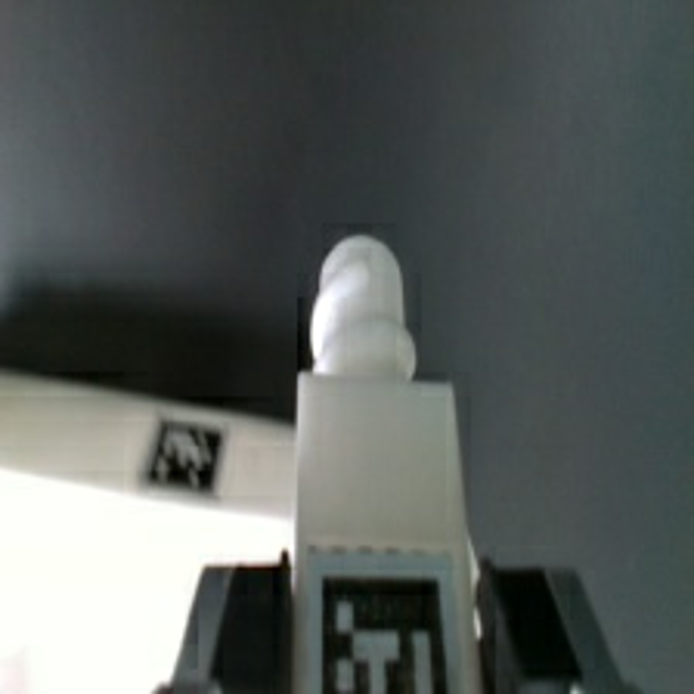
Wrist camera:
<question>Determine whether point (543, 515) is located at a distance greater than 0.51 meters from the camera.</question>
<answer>no</answer>
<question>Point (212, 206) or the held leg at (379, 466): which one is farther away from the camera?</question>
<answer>point (212, 206)</answer>
